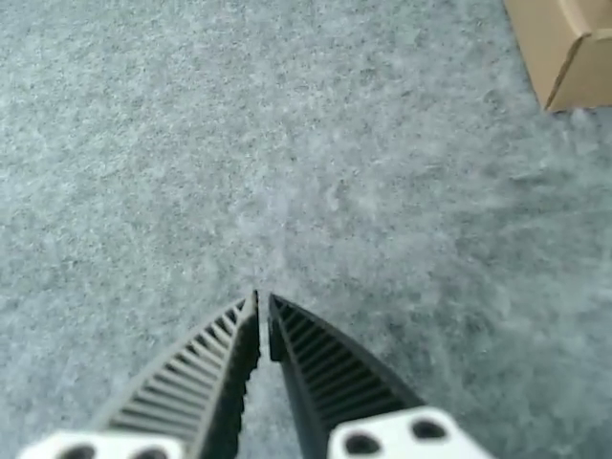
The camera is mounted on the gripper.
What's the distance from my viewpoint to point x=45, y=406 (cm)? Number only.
17.8
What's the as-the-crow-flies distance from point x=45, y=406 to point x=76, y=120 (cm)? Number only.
14.3
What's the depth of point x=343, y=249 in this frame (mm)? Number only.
178
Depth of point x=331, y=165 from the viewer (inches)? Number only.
7.6
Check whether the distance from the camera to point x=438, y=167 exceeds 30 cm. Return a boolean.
False
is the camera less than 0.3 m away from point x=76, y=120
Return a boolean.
True
